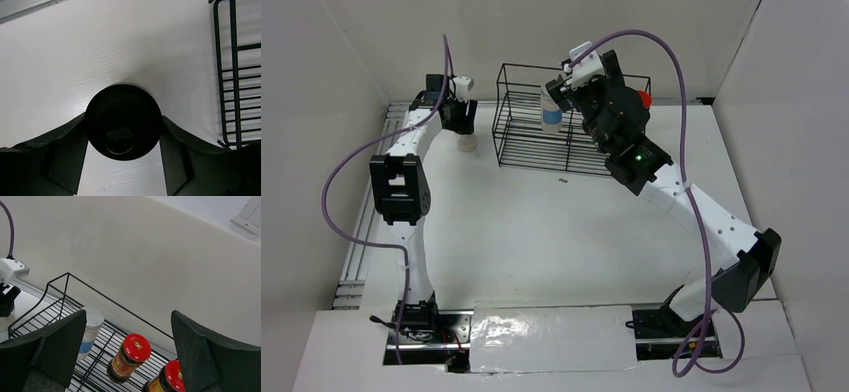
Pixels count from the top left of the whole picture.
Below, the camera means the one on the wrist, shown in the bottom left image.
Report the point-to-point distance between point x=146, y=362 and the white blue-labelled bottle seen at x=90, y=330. 16in
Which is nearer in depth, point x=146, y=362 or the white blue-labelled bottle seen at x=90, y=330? The white blue-labelled bottle seen at x=90, y=330
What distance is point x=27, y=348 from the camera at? 3in
